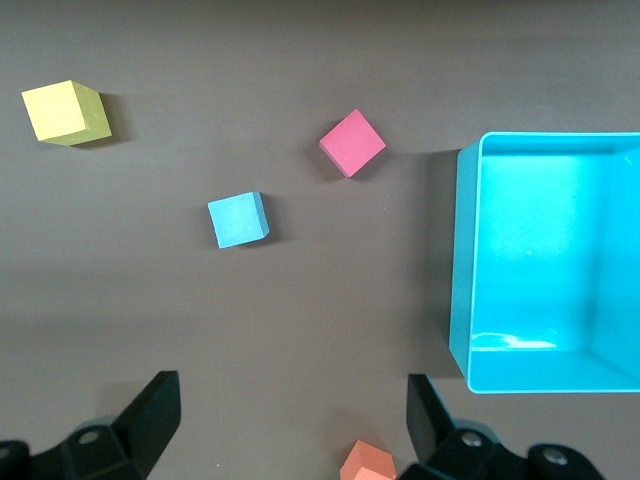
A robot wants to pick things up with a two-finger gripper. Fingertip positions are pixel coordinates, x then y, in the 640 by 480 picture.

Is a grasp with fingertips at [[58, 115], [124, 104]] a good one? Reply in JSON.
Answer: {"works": false, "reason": "finger_hits_object"}

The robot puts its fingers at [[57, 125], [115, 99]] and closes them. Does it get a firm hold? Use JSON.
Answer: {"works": false, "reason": "finger_hits_object"}

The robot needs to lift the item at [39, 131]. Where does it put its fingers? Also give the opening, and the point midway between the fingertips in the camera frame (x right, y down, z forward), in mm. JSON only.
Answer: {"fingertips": [[62, 149], [84, 83]], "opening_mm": 90, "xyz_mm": [-324, -162, 499]}

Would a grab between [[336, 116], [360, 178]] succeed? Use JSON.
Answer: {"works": true}

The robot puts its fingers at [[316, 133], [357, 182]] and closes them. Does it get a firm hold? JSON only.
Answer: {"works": true}

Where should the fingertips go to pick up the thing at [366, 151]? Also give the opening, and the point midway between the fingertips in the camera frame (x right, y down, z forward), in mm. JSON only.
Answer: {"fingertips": [[327, 166], [374, 124]], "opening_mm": 82, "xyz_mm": [37, -126, 510]}

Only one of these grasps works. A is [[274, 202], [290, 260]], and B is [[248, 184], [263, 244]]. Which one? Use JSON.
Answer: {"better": "B", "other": "misses"}

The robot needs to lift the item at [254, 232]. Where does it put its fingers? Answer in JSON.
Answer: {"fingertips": [[223, 192], [261, 242]]}

